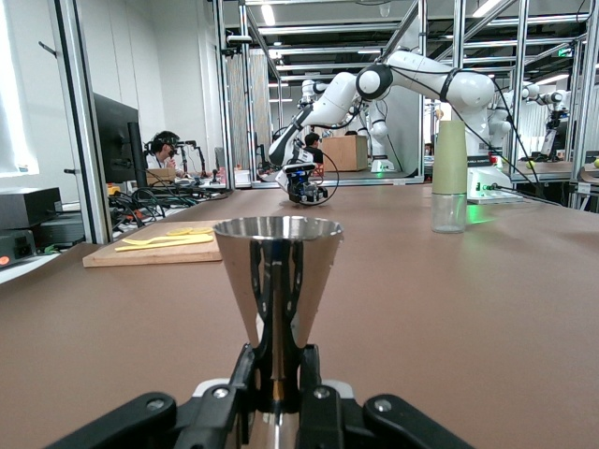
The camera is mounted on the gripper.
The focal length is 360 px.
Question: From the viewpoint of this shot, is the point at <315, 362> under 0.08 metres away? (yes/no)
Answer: no

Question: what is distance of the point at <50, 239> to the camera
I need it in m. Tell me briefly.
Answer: Its depth is about 0.788 metres.

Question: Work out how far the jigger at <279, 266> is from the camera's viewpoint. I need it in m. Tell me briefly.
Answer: 0.113 metres.

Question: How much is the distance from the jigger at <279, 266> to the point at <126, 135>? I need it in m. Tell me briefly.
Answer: It's about 1.530 metres.

